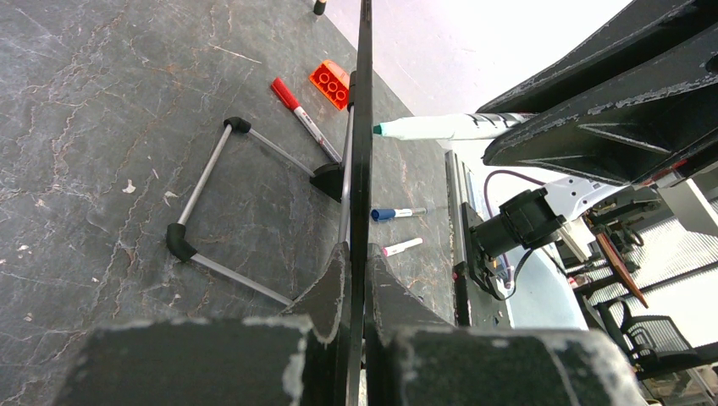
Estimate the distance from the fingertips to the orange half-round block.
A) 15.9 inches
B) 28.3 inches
A)
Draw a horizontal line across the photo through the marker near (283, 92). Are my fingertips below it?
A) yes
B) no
A)
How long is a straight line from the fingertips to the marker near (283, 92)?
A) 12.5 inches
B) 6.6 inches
A)
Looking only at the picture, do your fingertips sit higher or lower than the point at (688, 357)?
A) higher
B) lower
A)
